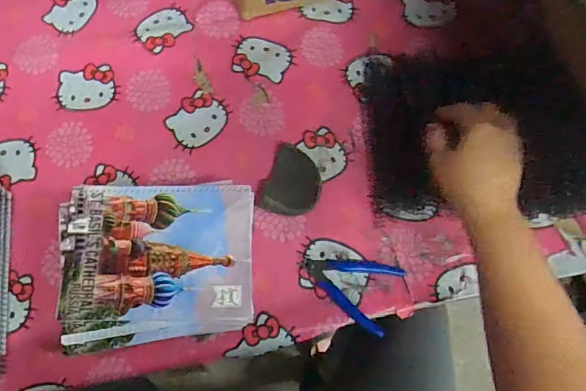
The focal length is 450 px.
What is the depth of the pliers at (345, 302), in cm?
53.0
